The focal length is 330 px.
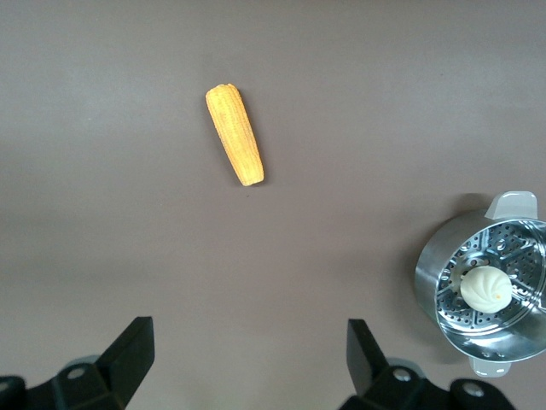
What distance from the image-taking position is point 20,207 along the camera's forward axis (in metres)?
0.550

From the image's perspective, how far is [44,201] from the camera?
1.798ft

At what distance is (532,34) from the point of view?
0.503m

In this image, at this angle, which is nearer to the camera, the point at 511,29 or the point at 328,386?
the point at 511,29

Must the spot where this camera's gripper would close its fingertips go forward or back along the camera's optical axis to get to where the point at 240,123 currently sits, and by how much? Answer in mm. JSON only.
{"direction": "forward", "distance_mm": 321}

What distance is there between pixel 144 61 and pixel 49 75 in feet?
0.492

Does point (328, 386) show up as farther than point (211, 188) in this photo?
Yes

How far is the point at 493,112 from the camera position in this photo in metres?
0.526

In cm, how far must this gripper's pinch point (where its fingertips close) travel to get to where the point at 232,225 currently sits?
40.2

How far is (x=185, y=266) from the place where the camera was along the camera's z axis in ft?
1.883

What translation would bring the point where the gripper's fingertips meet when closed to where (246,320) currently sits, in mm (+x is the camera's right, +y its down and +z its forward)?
(-42, 147, 433)

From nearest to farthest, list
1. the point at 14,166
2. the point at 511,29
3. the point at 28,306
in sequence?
the point at 511,29 → the point at 14,166 → the point at 28,306

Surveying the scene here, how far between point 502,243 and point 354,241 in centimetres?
25.9

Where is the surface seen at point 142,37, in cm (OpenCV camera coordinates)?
(-20.3, -25.7, 49.8)

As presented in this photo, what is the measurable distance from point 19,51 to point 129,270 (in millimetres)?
381

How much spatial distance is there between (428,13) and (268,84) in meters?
0.265

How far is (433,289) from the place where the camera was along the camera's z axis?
0.511 metres

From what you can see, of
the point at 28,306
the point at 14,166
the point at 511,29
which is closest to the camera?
the point at 511,29

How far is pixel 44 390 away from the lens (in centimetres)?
10.4

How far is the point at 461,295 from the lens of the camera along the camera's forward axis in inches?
22.51

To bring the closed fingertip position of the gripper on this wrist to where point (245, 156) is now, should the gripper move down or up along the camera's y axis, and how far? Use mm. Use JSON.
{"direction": "up", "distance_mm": 134}

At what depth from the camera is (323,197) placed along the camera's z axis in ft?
1.809

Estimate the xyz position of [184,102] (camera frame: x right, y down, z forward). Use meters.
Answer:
(-0.143, -0.164, 0.518)

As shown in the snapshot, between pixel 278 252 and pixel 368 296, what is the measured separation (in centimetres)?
18.3

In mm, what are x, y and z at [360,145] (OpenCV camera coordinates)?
(138, -98, 534)

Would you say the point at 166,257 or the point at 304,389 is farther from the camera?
the point at 304,389

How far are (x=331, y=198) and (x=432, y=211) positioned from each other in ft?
0.571
